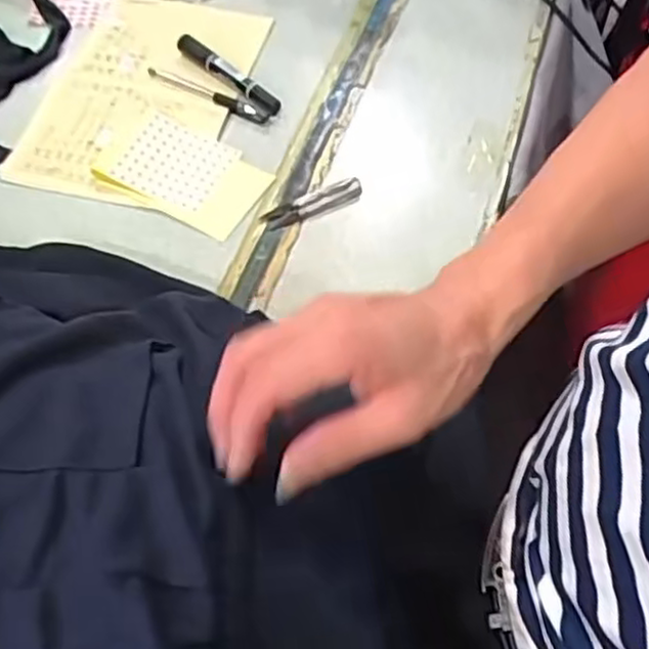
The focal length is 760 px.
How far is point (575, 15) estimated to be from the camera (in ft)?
2.988

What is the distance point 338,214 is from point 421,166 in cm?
9.6

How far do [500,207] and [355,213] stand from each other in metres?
0.134

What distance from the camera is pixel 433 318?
356 mm

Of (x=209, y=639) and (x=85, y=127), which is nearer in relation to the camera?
(x=209, y=639)

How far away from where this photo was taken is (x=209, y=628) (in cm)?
34.9

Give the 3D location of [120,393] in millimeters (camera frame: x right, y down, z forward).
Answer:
(-112, 38, 424)

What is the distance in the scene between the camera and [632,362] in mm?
291

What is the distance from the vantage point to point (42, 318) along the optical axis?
1.672 ft

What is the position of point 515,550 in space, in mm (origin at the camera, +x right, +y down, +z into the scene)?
(106, 125, 423)

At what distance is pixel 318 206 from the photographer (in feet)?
2.304

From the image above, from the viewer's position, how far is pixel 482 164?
2.405 feet

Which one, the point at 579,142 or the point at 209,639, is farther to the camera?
the point at 579,142

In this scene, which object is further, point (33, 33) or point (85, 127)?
point (33, 33)

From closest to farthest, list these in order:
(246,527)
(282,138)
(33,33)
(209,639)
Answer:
(209,639) < (246,527) < (282,138) < (33,33)

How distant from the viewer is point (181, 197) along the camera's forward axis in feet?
2.344

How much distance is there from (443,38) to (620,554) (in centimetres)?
69.7

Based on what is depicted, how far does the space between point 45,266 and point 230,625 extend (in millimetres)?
384

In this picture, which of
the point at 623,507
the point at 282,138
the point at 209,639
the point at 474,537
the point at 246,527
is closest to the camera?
the point at 623,507

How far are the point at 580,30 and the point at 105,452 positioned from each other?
79.4 cm

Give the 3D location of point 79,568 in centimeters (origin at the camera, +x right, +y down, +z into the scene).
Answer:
(-11.3, 11.3, 35.7)

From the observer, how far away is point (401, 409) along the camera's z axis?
34.4cm

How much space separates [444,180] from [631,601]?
1.639 feet
